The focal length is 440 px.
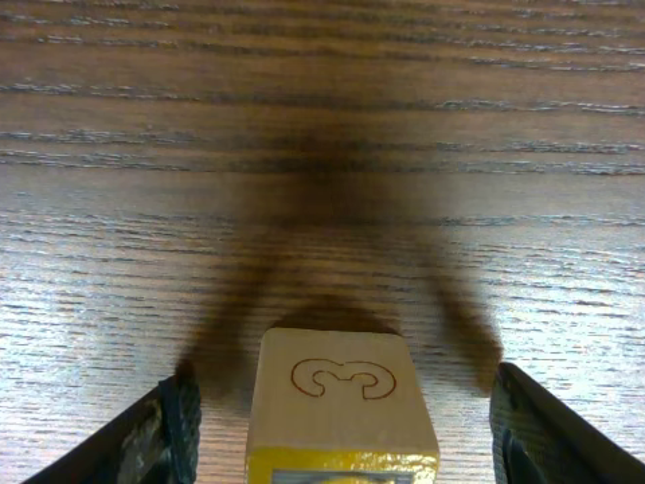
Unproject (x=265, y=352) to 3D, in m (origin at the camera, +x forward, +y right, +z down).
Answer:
(0.083, -0.011, 0.021)

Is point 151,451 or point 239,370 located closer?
point 151,451

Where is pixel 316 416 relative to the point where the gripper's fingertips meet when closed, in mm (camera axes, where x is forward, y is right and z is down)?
(-26, -2, -6)

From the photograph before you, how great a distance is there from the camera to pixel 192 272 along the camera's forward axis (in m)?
0.09

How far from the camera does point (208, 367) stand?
9.5cm

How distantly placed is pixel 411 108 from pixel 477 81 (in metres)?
0.01

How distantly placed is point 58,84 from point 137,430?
0.188ft

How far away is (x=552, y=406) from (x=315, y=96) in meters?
0.07

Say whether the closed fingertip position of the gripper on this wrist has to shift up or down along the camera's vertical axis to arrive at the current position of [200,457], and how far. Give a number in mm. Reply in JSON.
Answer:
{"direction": "down", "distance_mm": 19}

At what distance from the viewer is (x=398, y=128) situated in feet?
0.25

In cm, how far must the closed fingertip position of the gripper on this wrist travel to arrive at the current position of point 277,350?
1.9

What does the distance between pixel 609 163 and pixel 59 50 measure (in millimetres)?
95

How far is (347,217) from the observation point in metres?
0.08

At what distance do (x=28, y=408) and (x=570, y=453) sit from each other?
0.358 feet

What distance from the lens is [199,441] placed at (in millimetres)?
101

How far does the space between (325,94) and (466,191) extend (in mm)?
31

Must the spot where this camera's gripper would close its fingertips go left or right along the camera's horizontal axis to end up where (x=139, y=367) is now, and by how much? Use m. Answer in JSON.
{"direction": "left", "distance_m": 0.040}

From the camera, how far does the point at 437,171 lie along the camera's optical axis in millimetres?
78

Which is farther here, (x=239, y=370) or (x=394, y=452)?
(x=239, y=370)

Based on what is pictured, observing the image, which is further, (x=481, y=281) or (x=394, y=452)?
(x=481, y=281)

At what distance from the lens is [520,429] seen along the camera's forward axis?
76 millimetres

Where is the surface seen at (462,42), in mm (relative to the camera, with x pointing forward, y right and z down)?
(69, 23, -32)

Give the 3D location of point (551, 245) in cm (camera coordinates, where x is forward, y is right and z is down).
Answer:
(8.5, 4.5, 0.1)

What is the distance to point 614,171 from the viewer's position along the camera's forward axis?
78mm

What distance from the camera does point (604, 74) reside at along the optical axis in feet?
0.23
